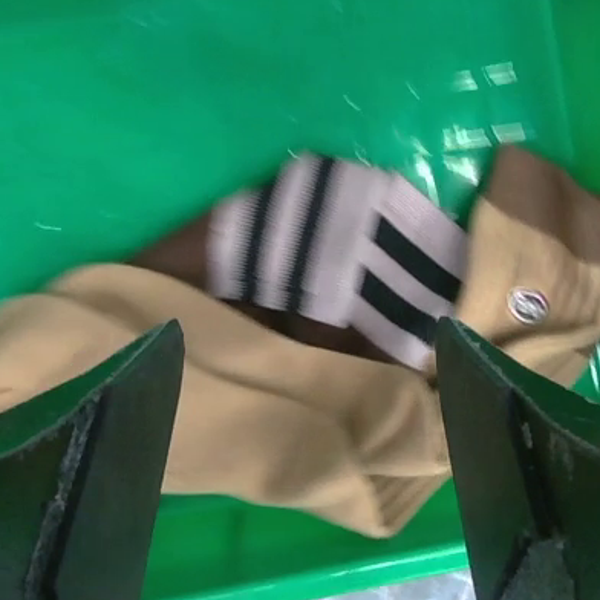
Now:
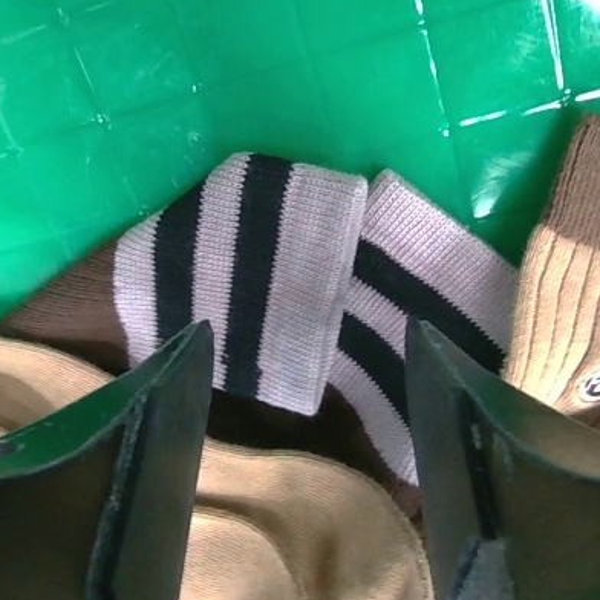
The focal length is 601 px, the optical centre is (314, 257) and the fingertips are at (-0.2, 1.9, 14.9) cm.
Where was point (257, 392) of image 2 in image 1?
[304, 308]
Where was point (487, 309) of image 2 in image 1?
[449, 258]
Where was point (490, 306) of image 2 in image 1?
[451, 255]
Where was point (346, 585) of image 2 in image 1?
[368, 425]
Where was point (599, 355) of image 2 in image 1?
[518, 286]
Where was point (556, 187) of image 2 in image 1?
[490, 185]
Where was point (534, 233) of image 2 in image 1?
[477, 212]
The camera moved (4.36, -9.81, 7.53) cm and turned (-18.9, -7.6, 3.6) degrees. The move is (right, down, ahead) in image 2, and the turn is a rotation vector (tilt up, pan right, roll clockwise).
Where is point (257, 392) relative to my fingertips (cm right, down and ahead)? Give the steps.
Match in image 1: (304, 308)
Lens distortion: small
Corrected for the turn = (304, 308) rotated by (18.9, 7.6, -3.6) degrees = (382, 104)
Disparity in y = 104 − 392 = -288 px
Pixels from centre = 104 − 257 = -153 px
Depth = (focal length × move down − pixels from centre × move ahead) / disparity = (601 × (-9.81) − (-153) × 7.53) / (-288) = (-5895.81 − (-1152.09)) / (-288) = -4743.72 / (-288) = 16.5 cm
Right of the camera = (x − centre x) × depth / focal length = (257 − 314) × 16.5 / 601 = -1.6 cm
Down from the camera = (y − centre y) × depth / focal length = (392 − 257) × 16.5 / 601 = 3.7 cm
From the fingertips = (right, down, depth) − fingertips = (-1.6, 3.7, 16.5) − (-0.2, 1.9, 14.9) = (-1.4, 1.8, 1.6) cm
Between the fingers? no
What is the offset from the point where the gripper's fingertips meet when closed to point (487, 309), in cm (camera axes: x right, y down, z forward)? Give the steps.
Match in image 1: (449, 258)
Lens distortion: small
Corrected for the turn = (449, 258) rotated by (18.9, 7.6, -3.6) degrees = (541, 35)
Disparity in y = 35 − 309 = -274 px
Pixels from centre = 35 − 257 = -222 px
Depth = (focal length × move down − pixels from centre × move ahead) / disparity = (601 × (-9.81) − (-222) × 7.53) / (-274) = (-5895.81 − (-1671.66)) / (-274) = -4224.15 / (-274) = 15.4 cm
Right of the camera = (x − centre x) × depth / focal length = (487 − 314) × 15.4 / 601 = 4.4 cm
Down from the camera = (y − centre y) × depth / focal length = (309 − 257) × 15.4 / 601 = 1.3 cm
From the fingertips = (right, down, depth) − fingertips = (4.4, 1.3, 15.4) − (-0.2, 1.9, 14.9) = (4.6, -0.6, 0.5) cm
Between the fingers? maybe
